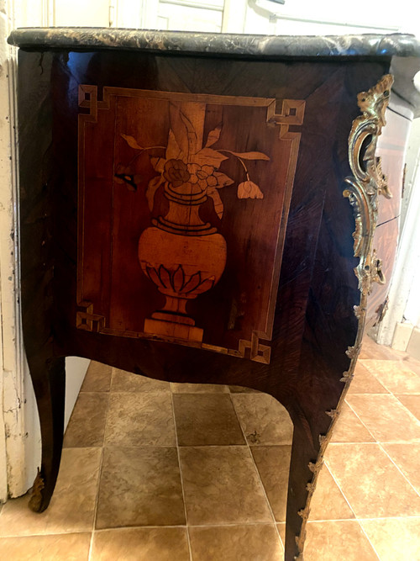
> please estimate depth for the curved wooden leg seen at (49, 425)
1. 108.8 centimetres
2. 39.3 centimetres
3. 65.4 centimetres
1
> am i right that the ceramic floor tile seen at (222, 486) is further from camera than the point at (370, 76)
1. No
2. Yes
2
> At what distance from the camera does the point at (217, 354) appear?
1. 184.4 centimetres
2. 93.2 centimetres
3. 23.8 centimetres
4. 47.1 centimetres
2
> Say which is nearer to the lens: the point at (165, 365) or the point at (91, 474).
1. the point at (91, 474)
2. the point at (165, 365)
2
